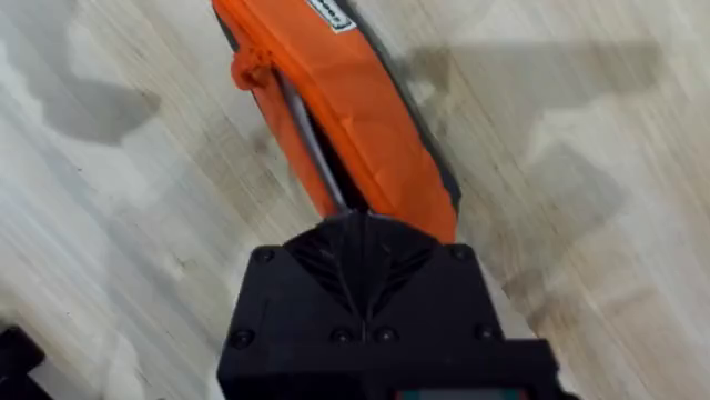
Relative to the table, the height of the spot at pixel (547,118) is 0 mm.
